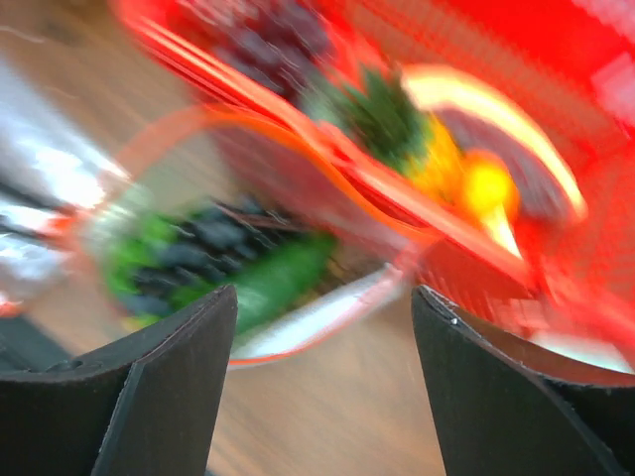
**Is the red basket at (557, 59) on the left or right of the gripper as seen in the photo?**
right

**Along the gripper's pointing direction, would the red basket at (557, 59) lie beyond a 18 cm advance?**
yes

